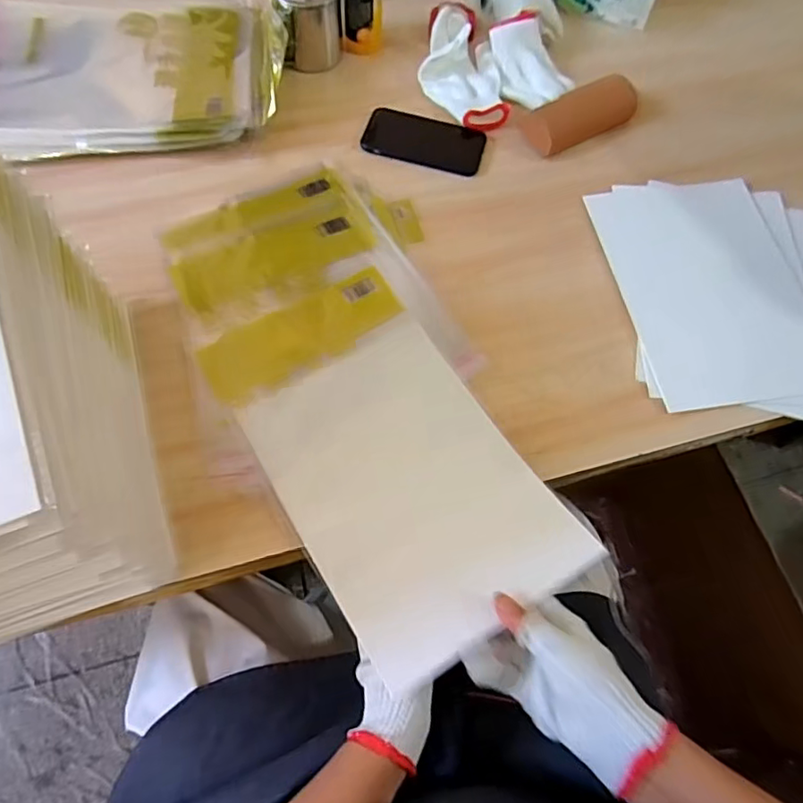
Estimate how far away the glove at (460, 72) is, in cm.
74.0
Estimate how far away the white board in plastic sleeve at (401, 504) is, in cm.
52.0
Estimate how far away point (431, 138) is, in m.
0.697
